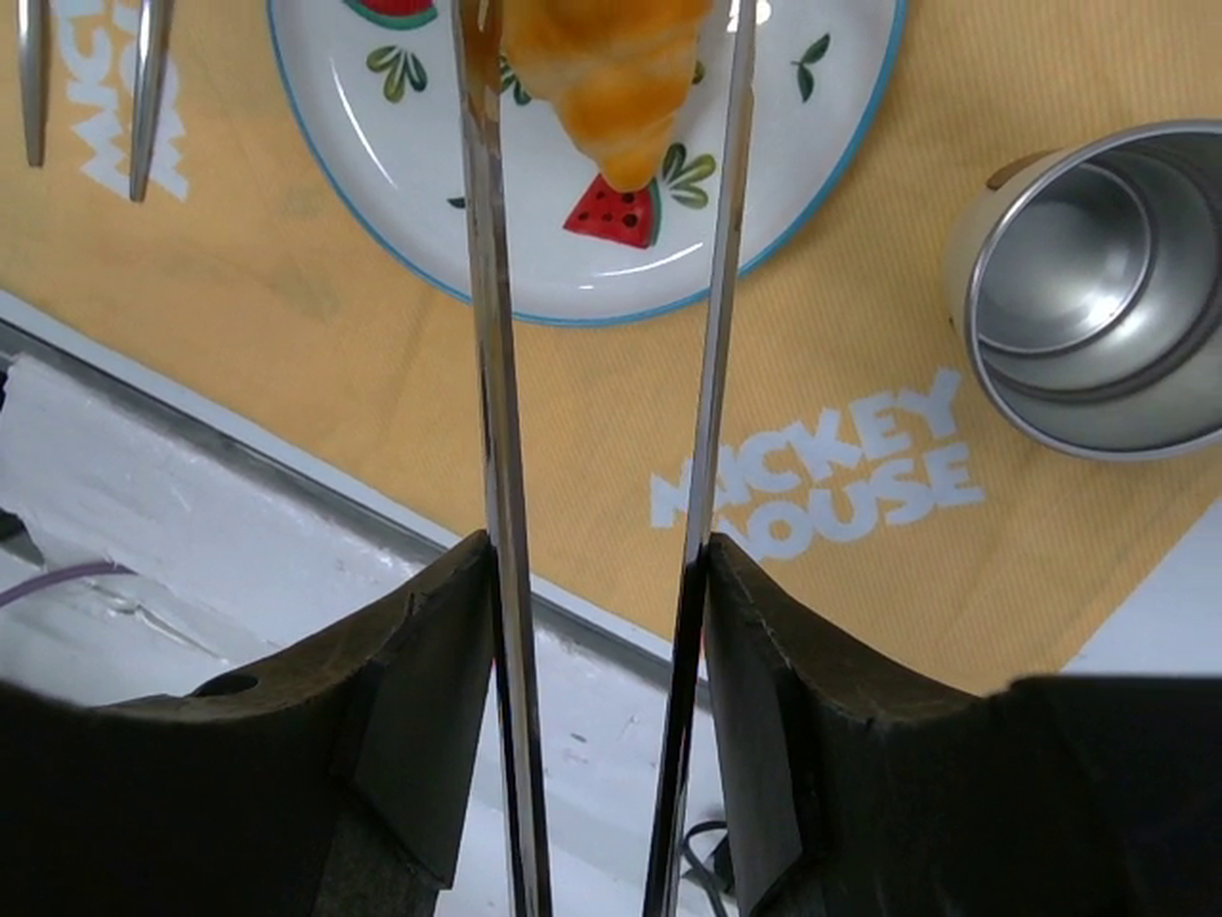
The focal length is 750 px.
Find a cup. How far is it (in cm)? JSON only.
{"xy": [1098, 285], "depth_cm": 24.1}
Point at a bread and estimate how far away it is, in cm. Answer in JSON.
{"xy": [610, 69], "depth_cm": 22.2}
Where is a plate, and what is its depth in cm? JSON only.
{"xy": [804, 172], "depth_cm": 24.0}
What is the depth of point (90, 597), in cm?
43.7
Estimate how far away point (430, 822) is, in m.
0.097
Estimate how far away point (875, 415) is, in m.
0.273
